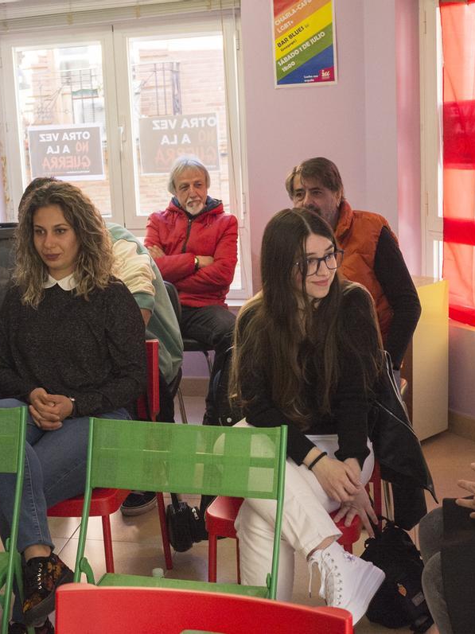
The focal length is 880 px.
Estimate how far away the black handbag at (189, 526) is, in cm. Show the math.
Endpoints: (175, 493), (183, 552)
True span ≈ 21.7 cm
Span in pixels = √((183 − 175)² + (552 − 493)²) = 60 px
Distance = focal length × true span ÷ span in pixels = 880 × 21.7 ÷ 60 = 318.3 cm
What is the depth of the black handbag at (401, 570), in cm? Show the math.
Endpoints: (384, 520), (403, 628)
True span ≈ 32.8 cm
Span in pixels = √((403 − 384)² + (628 − 520)²) = 110 px
Distance = focal length × true span ÷ span in pixels = 880 × 32.8 ÷ 110 = 262.4 cm
